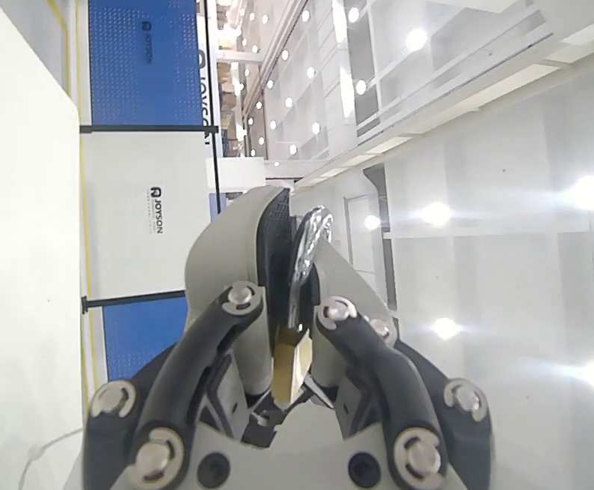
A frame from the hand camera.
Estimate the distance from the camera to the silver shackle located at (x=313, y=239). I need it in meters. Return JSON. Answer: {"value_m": 0.12}
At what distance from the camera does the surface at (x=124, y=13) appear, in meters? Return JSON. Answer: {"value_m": 2.91}
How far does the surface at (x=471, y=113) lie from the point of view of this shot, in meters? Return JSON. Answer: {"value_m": 4.83}
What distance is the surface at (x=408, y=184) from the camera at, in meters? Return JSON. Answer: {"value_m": 5.60}
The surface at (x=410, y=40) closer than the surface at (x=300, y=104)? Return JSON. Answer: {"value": true}
